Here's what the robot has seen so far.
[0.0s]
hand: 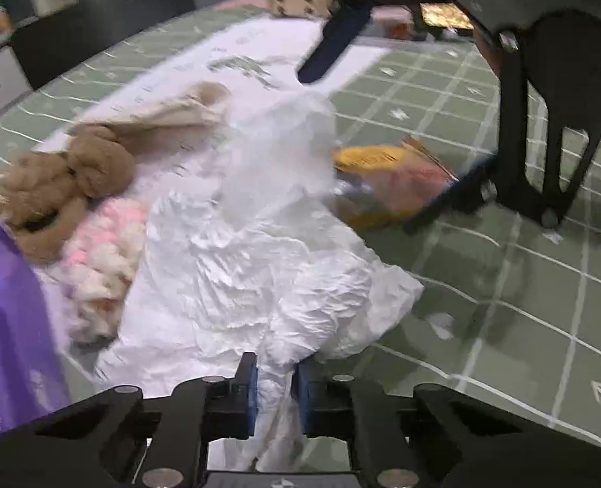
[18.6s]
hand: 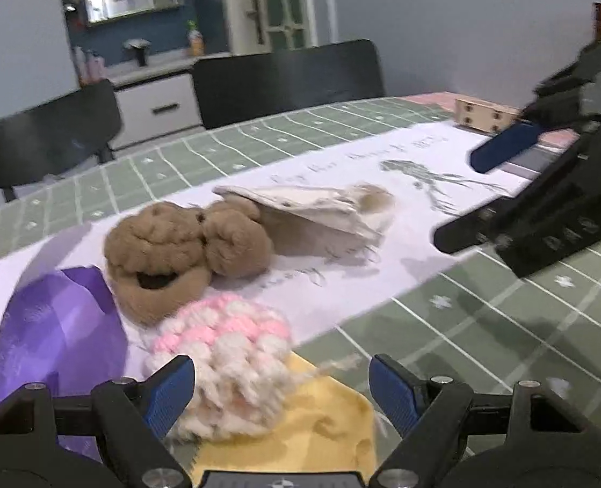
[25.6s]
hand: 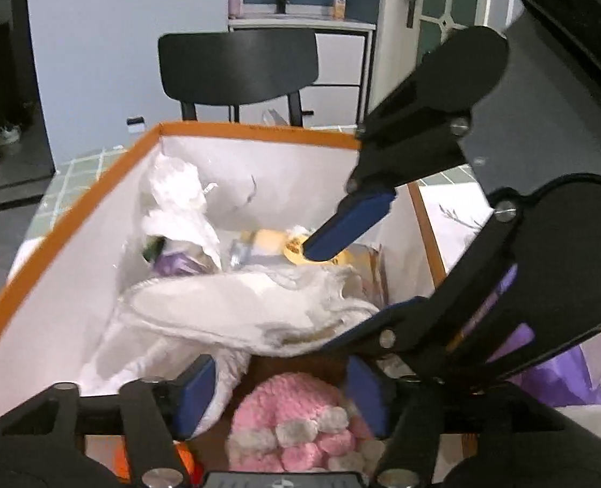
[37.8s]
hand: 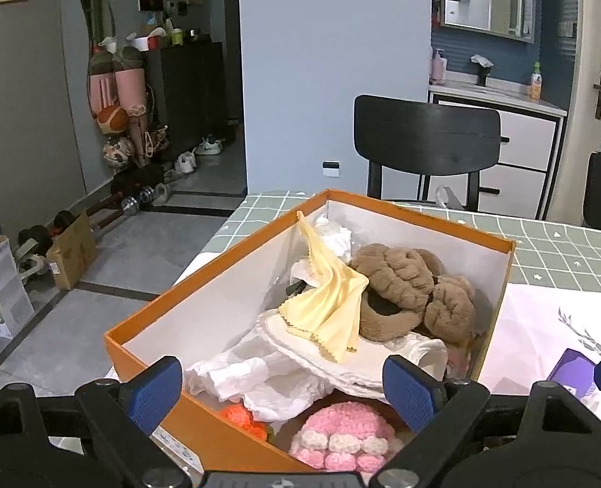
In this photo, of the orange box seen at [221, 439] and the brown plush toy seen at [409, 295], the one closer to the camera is the orange box.
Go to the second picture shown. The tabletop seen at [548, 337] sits 216 mm from the camera.
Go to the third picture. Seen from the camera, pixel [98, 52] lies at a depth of 1483 mm.
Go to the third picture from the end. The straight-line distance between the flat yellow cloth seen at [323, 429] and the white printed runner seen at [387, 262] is 155 mm.
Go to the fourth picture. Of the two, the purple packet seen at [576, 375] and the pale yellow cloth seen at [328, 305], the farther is the pale yellow cloth.
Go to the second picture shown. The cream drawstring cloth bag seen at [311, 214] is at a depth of 304 mm.
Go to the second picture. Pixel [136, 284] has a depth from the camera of 279 mm.
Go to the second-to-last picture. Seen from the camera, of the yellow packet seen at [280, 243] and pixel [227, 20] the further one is pixel [227, 20].
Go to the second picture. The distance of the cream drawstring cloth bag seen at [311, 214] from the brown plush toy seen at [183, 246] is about 98 mm.
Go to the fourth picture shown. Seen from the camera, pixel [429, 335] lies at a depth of 351 mm.
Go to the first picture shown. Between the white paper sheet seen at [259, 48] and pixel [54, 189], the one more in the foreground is pixel [54, 189].
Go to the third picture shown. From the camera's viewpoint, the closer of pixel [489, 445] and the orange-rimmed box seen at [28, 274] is pixel [489, 445].
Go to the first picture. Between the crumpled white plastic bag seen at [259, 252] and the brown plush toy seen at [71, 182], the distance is 198 mm.
